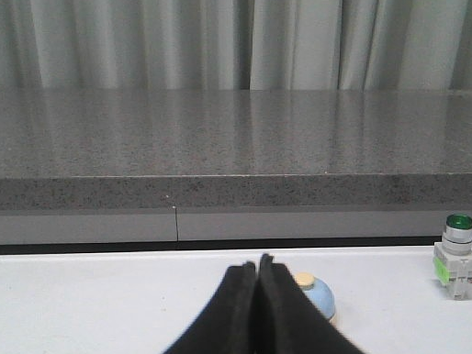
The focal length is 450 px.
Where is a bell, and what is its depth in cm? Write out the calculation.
Location: (319, 295)
Opposite edges: (301, 272), (335, 312)
Size in pixels = sqrt((335 - 301)**2 + (312 - 272)**2) = 52 px
Physical size ~ 4.6 cm
Distance from the camera = focal length * physical size / size in pixels = 450 * 4.6 / 52 = 39.8 cm
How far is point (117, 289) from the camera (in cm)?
46.6
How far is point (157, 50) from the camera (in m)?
1.073
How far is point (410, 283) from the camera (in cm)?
47.6
